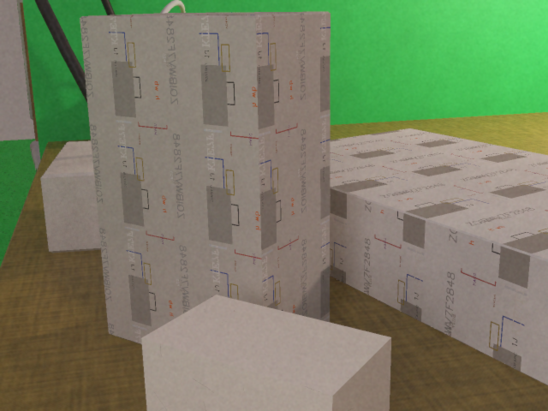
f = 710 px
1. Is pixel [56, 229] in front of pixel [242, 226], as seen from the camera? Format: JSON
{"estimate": false}
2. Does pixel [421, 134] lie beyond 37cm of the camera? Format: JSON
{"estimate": true}
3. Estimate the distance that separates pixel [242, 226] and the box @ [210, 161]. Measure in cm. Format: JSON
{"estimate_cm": 3.1}
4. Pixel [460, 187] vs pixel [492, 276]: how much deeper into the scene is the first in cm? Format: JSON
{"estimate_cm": 9.0}
